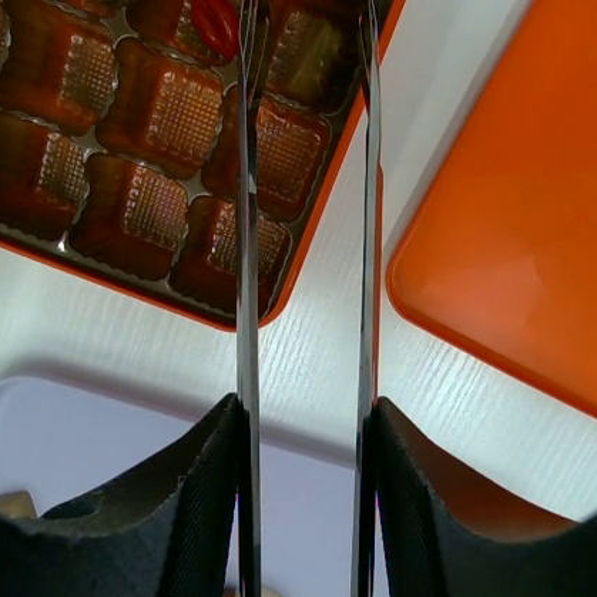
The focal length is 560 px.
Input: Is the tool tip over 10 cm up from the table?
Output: Yes.
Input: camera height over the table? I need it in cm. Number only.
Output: 27.1
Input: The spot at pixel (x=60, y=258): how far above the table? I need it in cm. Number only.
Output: 5.6
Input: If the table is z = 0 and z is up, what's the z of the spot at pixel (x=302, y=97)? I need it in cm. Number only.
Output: 1.8
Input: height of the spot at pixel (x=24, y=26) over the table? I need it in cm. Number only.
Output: 1.9
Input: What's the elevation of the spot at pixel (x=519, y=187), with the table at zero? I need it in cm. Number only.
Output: 0.0
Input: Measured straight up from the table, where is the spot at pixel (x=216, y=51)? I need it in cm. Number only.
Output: 1.9
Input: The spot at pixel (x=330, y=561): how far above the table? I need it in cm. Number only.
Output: 0.0
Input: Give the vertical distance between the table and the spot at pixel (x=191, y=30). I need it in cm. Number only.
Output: 1.8
